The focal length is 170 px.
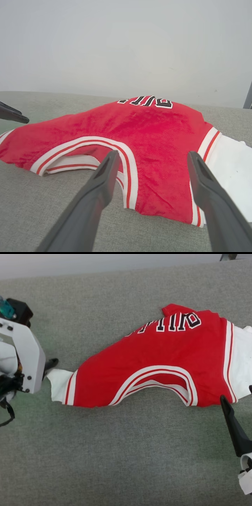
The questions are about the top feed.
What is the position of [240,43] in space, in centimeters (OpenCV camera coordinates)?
(31.8, -23.2, 43.9)

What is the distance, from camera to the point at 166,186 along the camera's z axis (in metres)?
0.19

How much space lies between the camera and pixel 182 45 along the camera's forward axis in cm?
49.2

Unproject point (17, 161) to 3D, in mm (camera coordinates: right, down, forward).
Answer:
(-143, 48, 248)

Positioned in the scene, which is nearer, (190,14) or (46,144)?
(46,144)

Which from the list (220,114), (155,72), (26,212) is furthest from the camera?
(155,72)

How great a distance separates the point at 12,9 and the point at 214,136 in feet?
2.35

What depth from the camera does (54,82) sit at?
70.1 centimetres

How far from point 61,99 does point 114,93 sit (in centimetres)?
22.4

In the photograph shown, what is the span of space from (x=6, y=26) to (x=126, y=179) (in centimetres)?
71.1

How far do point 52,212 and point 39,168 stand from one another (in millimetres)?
59

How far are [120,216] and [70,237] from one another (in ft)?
0.51

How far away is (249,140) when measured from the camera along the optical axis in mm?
267

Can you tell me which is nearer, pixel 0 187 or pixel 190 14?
pixel 0 187

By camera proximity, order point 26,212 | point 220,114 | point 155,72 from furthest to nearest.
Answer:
point 155,72 > point 220,114 > point 26,212

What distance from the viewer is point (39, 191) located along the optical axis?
24.5 centimetres

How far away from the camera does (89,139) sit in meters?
0.23

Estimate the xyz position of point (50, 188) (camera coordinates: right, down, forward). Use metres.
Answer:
(-0.100, 0.084, 0.245)

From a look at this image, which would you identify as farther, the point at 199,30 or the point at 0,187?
the point at 199,30

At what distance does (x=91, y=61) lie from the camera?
23.96 inches

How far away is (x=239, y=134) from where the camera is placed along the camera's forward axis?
281mm

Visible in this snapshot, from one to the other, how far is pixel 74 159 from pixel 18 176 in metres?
0.09

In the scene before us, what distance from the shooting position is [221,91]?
1.740ft
